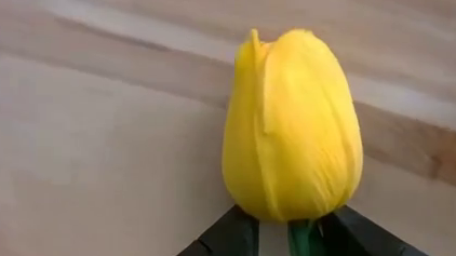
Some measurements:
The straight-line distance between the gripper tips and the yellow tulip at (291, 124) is 3.8 cm.
